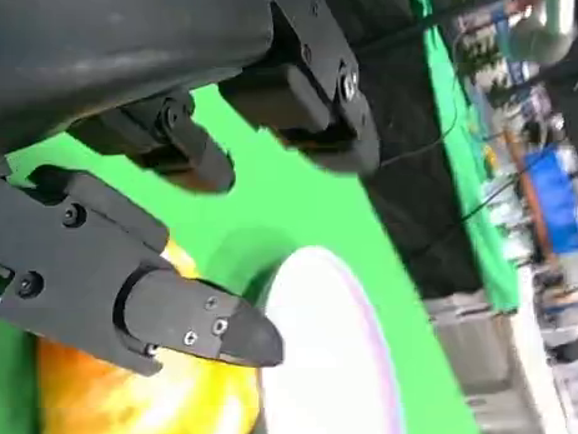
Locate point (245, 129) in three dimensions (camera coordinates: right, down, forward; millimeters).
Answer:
(-33, -66, 367)

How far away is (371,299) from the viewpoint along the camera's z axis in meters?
0.503

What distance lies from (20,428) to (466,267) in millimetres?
1086

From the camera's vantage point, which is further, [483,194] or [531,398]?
[531,398]

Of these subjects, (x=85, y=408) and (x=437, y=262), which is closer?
(x=85, y=408)

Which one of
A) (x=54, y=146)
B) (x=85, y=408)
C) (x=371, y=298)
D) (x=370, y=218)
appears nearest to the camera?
(x=85, y=408)

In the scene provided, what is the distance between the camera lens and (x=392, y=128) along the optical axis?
1.011 meters

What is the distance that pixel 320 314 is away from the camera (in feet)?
1.228

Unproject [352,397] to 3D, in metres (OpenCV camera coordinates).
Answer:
(0.048, 0.137, 0.382)

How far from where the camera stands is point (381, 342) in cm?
41.3

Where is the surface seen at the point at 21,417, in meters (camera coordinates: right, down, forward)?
(-0.088, 0.066, 0.163)

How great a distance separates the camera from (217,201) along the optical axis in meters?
0.305

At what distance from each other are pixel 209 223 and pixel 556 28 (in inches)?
61.90

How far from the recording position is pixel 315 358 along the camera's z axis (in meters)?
0.352

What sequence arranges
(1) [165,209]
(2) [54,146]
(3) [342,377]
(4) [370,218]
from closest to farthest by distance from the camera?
(2) [54,146] → (1) [165,209] → (3) [342,377] → (4) [370,218]

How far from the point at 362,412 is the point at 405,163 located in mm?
731

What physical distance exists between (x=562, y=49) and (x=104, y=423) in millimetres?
1745

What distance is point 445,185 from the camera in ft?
3.428

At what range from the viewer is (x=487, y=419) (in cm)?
148.0

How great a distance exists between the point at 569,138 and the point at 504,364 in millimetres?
1491

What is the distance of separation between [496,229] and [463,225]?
9.6cm

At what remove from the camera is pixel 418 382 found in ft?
1.846
